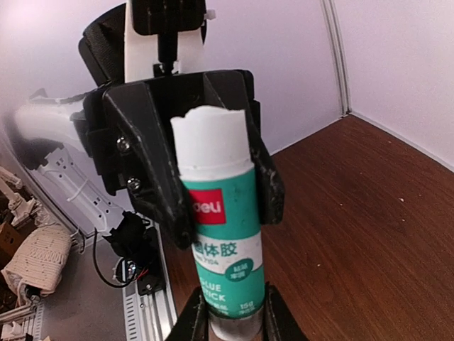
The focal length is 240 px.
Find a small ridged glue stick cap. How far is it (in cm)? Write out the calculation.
Position in the image: (211, 143)
Opposite edges: (175, 147), (247, 136)
Apparent size = sqrt((247 - 175)**2 + (147 - 136)**2) = 73 px
Physical size ~ 2.0 cm
Distance = focal length * physical size / apparent size = 240 * 2.0 / 73 = 6.6 cm
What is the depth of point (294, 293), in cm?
37.9
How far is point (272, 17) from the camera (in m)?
0.562
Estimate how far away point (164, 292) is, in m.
0.461
